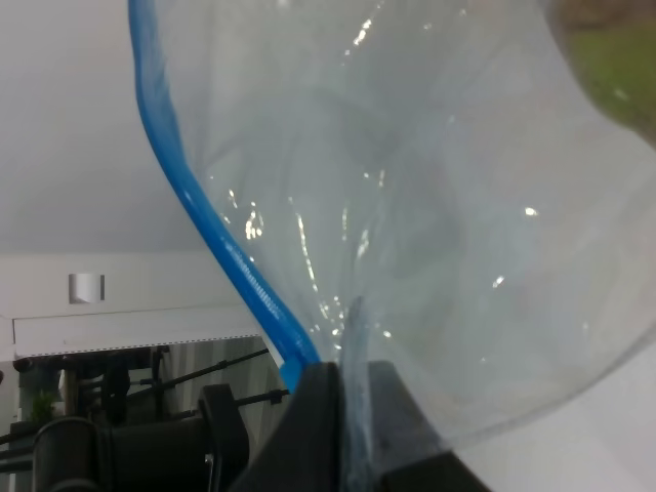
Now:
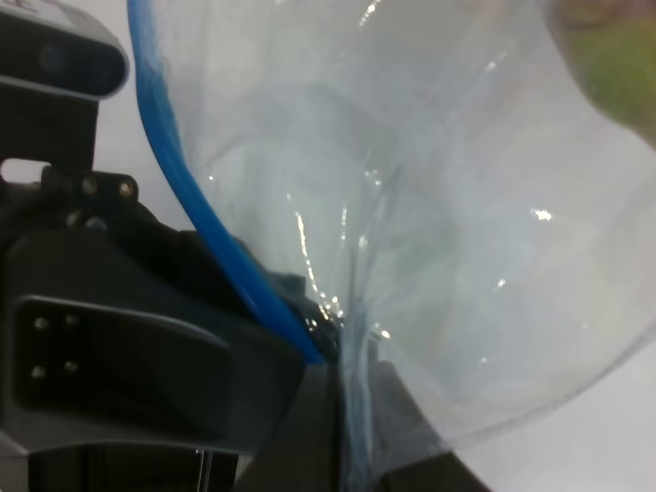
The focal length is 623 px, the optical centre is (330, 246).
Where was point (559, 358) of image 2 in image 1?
[563, 359]
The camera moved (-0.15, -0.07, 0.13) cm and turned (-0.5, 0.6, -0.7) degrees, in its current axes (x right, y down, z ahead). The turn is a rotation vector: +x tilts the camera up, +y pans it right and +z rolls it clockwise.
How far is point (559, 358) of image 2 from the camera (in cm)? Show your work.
Same point in image 1: (563, 359)
Lens distortion: small
Corrected for the turn = (563, 359) rotated by (0.5, -0.6, 0.7) degrees = (554, 356)
Shift in x = 554 - 559 = -5 px, too small to triangulate
Estimated depth ≈ 24.9 cm
